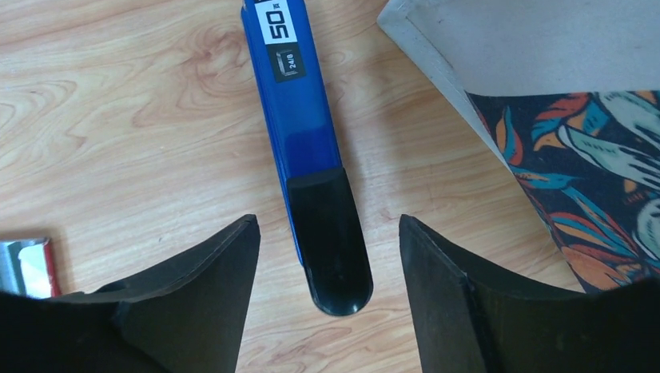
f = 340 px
Could you check which is nearer to the camera, point 442,93 or the stapler near 298,113?
Answer: stapler near 298,113
Pick the nearer of point 613,242 and point 610,86.
Answer: point 610,86
Is point 437,274 less than 50 mm away from where the picture was taken?
Answer: no
closer one? point 641,60 / point 44,204
Answer: point 641,60
Between the stapler near 298,113 and point 442,93, what's the distance in mm? Number only.
Answer: 93
I want to know how far point 390,146 is from the camera. Answer in mm. Number only.
Answer: 195
